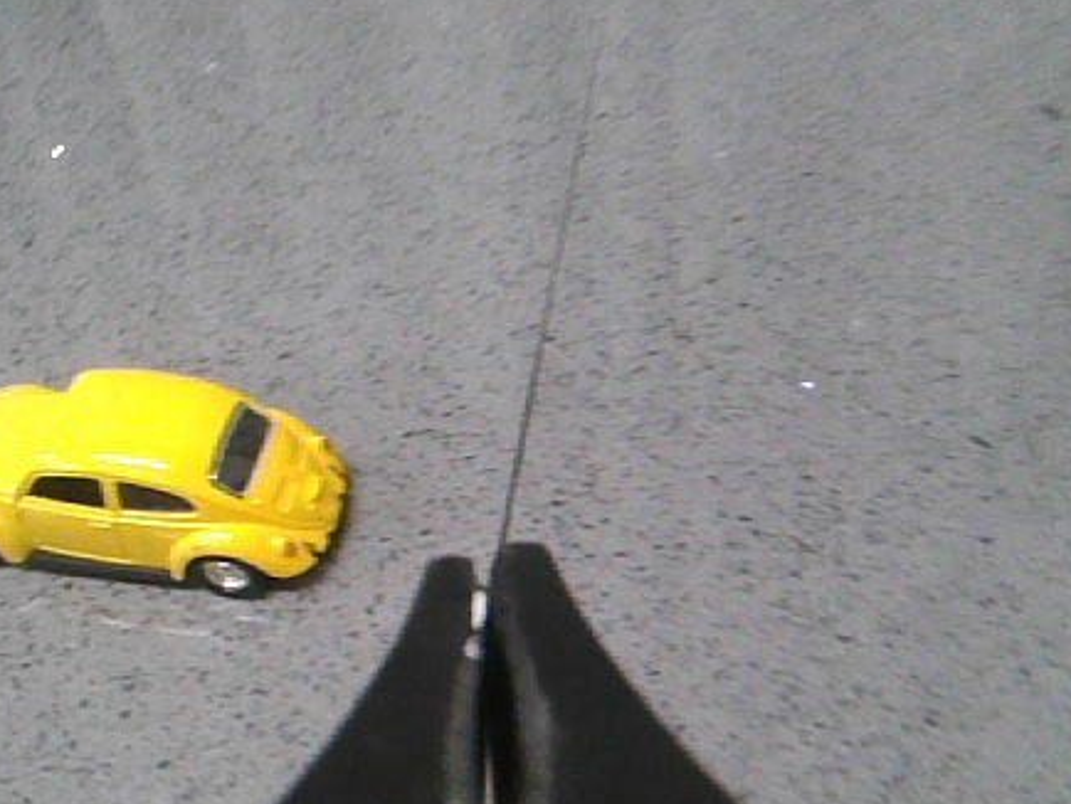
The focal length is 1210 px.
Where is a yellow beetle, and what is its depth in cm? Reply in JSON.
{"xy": [132, 469], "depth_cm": 28.6}
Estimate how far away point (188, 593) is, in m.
0.304
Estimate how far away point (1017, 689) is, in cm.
27.7
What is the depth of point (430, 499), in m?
0.323
